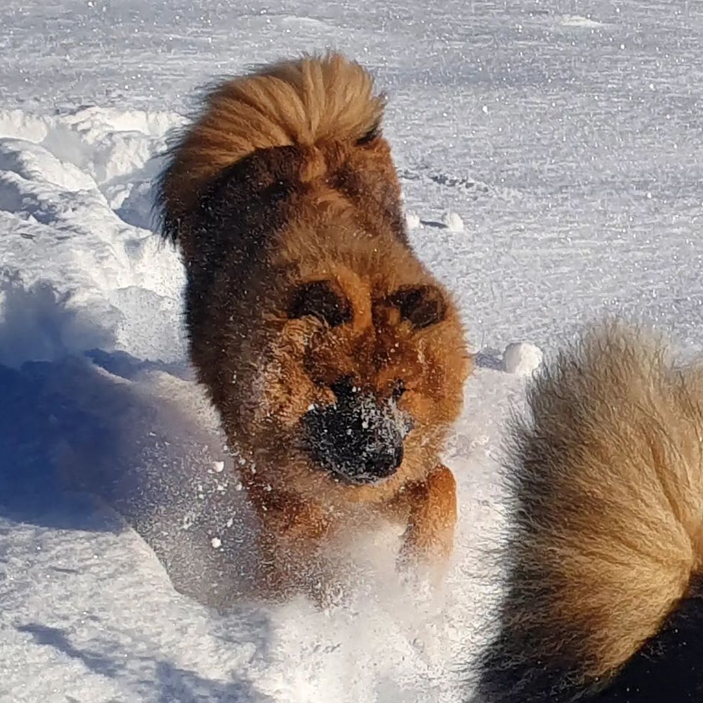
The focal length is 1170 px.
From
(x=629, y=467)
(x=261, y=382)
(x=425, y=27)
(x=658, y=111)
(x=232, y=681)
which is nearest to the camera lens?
(x=629, y=467)

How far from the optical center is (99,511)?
363 centimetres

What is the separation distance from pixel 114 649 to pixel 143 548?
1.99 ft

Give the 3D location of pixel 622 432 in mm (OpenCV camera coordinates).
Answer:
(472, 141, 2039)

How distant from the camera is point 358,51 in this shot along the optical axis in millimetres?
11165

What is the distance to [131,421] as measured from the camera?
442 centimetres

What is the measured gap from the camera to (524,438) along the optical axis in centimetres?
219

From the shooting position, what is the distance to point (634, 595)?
1923 millimetres

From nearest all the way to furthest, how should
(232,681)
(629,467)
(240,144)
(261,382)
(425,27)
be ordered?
(629,467) < (232,681) < (261,382) < (240,144) < (425,27)

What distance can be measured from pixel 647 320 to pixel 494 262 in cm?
125

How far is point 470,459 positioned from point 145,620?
6.11ft

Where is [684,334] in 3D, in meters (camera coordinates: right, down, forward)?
(1.58, -0.08, 5.54)

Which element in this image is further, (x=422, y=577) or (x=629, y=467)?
(x=422, y=577)

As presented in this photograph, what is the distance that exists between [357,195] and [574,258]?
8.06 ft

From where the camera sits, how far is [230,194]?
457 centimetres

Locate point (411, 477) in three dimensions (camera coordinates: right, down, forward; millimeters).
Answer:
(205, 430, 3979)

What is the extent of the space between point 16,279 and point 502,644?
11.9 ft

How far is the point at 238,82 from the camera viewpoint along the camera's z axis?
4.98 metres

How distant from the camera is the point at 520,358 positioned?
5133mm

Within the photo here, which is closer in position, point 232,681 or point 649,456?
point 649,456

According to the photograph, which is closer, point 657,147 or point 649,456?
point 649,456

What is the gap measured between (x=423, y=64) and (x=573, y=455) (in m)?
9.44

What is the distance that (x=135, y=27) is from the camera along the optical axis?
11480 mm
